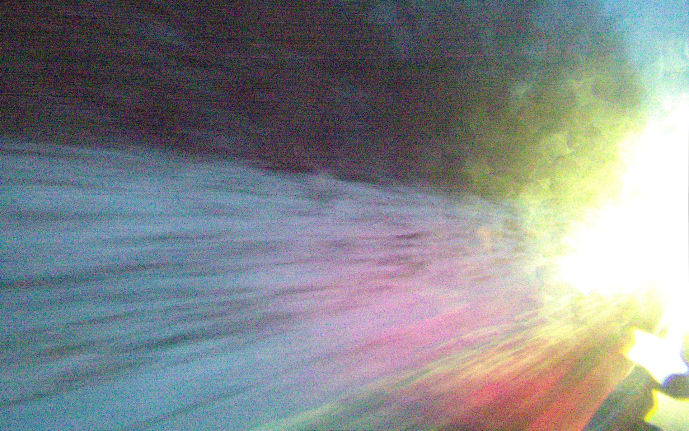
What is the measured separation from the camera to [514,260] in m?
8.10

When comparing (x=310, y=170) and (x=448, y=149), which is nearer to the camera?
(x=310, y=170)

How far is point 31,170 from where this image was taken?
3.95 metres

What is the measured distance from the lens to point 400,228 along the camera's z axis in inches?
259

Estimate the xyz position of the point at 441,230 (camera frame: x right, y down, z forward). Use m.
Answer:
(2.09, 0.38, 7.34)

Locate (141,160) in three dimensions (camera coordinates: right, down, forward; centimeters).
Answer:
(-275, -67, 494)

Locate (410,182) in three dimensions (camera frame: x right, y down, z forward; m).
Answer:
(1.87, -0.74, 9.42)

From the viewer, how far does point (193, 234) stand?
4188mm

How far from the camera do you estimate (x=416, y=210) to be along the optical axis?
7.58 m

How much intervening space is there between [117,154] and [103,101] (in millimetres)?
803

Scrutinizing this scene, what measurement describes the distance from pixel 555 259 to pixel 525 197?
15.7ft

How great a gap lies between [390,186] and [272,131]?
2.99m

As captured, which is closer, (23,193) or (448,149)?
(23,193)

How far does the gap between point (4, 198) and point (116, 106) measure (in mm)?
2432

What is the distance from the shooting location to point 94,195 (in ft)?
13.3

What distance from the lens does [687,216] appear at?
1489 inches

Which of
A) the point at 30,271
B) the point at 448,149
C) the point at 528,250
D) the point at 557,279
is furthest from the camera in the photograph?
the point at 448,149

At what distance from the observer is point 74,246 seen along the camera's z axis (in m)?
3.44

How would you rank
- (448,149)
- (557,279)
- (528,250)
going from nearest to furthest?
1. (557,279)
2. (528,250)
3. (448,149)

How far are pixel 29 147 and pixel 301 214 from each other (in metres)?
3.46

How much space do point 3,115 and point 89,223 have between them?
2013 millimetres

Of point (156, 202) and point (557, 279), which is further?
point (557, 279)

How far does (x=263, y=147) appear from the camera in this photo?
22.7 feet
